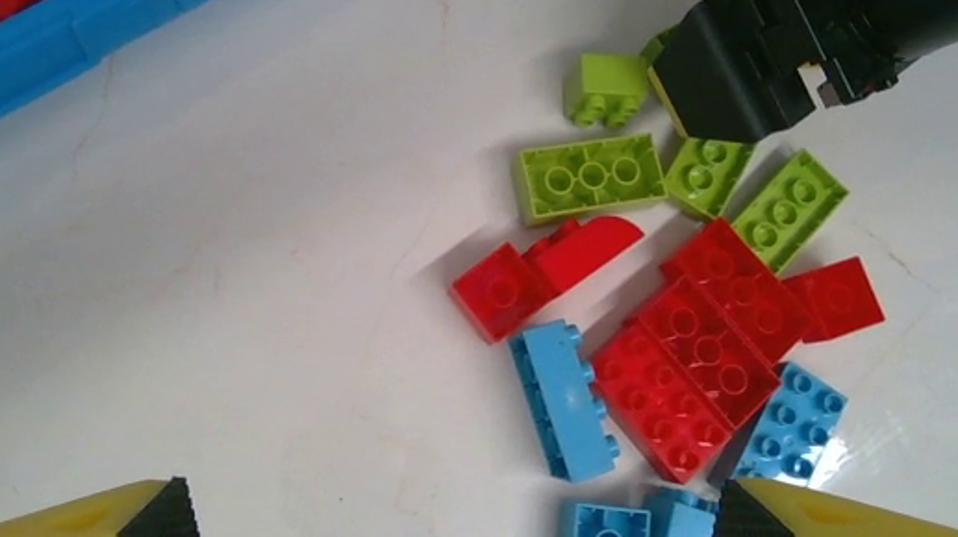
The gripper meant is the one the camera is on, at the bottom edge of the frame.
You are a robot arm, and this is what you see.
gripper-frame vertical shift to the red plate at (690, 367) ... Down: 11.4 centimetres
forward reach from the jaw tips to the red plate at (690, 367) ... 19.5 centimetres
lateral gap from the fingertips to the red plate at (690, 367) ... Right: 10.6 centimetres
